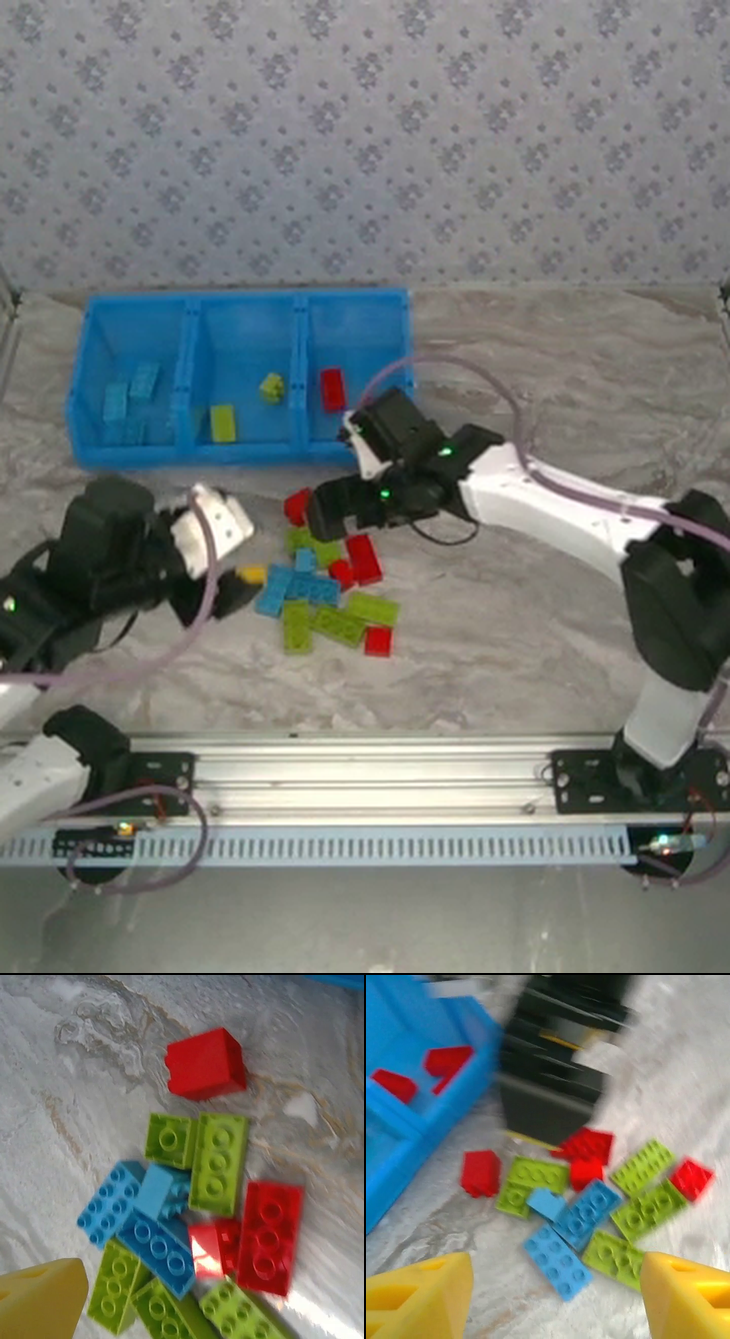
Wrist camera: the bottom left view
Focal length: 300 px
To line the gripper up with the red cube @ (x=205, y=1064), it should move 13 mm left and 48 mm up.
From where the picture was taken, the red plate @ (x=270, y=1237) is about 172 mm away.
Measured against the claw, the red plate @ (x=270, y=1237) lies right.
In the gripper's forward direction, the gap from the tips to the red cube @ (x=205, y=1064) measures 110 mm.
